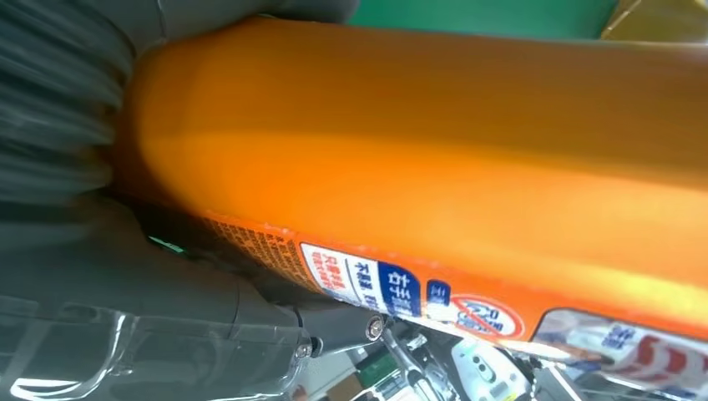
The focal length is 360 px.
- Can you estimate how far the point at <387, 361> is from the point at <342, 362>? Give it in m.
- Straight line: 0.22 m.
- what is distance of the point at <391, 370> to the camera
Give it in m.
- Its depth is about 1.71 m.
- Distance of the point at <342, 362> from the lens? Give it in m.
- Looks like 1.73 m.
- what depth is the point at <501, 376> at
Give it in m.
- Roughly 1.34 m from the viewpoint.
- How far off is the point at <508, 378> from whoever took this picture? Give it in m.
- Maybe 1.33 m.
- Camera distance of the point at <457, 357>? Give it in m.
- It's about 1.40 m away.
